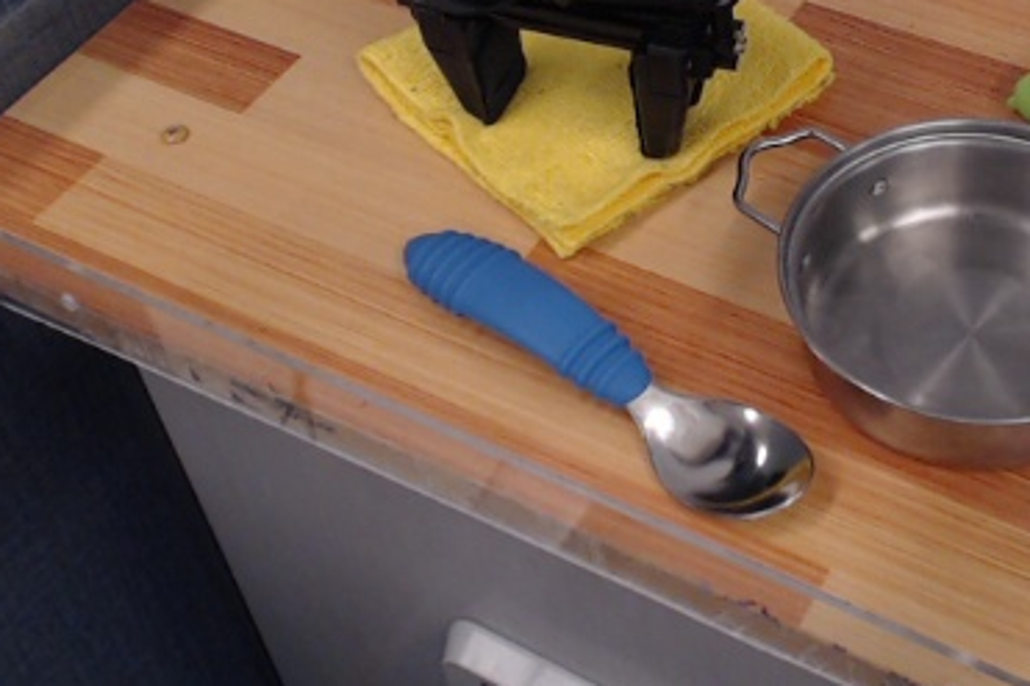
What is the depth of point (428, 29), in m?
0.467
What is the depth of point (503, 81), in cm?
50.0
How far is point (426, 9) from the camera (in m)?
0.461
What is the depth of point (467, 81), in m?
0.483
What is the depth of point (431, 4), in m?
0.460
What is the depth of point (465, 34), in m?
0.465
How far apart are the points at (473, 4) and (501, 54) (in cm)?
3.0
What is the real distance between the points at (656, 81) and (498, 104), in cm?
6.6
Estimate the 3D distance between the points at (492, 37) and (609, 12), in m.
0.045
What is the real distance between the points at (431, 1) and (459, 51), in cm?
1.8
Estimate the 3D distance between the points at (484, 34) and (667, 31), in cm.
6.2
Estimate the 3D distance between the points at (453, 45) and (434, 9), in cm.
1.4
